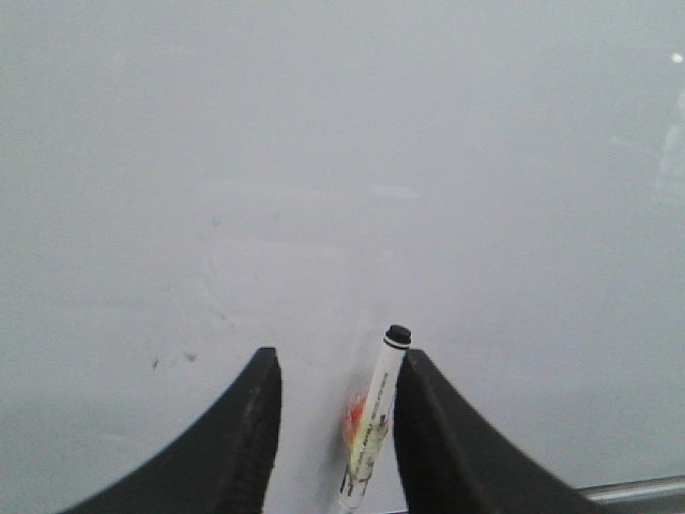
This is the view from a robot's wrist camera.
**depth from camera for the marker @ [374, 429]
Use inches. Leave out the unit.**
12.3

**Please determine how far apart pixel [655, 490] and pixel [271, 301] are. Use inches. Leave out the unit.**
15.2

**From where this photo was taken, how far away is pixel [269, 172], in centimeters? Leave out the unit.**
27.1

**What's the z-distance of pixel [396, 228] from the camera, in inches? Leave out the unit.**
11.9

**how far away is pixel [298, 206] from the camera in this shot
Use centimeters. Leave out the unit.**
28.1

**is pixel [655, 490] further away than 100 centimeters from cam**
no

